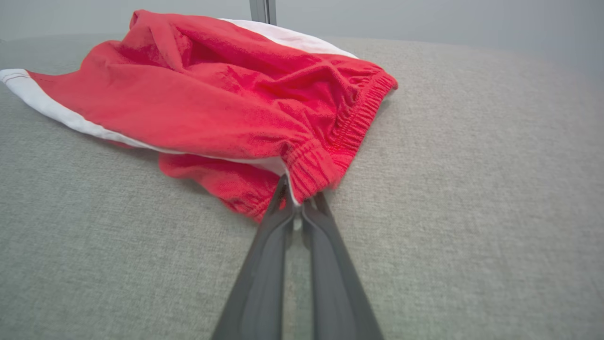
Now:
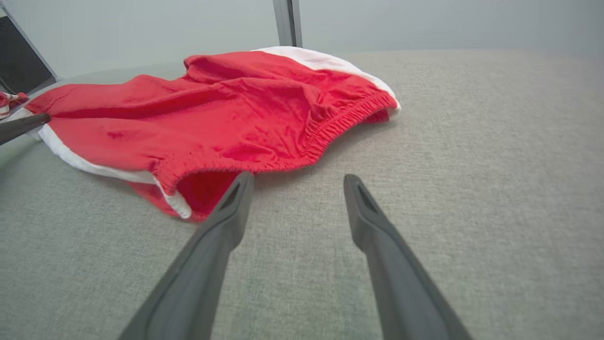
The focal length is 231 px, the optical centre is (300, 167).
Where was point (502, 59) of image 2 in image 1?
[471, 55]
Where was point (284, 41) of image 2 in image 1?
[257, 18]
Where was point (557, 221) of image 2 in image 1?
[507, 229]
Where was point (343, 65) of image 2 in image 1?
[305, 47]
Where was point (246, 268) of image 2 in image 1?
[163, 275]
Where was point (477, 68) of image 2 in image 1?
[446, 63]
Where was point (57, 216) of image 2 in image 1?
out of view
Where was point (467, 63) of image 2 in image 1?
[437, 57]
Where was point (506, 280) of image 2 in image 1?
[449, 293]
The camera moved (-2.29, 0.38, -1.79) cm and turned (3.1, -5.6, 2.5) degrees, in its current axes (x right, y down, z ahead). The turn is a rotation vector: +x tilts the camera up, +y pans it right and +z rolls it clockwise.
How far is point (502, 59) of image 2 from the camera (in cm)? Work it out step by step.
In image 1: (471, 55)
Lens distortion: too large to triangulate
Estimated depth ~ 28.9 cm
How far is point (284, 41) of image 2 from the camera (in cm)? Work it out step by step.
In image 1: (257, 18)
Lens distortion: small
With the camera's turn undone = (257, 18) rotated by (-3.1, 5.6, -2.5) degrees = (275, 38)
Disparity in x = 275 - 284 = -9 px, too small to triangulate
Estimated depth ~ 65.1 cm
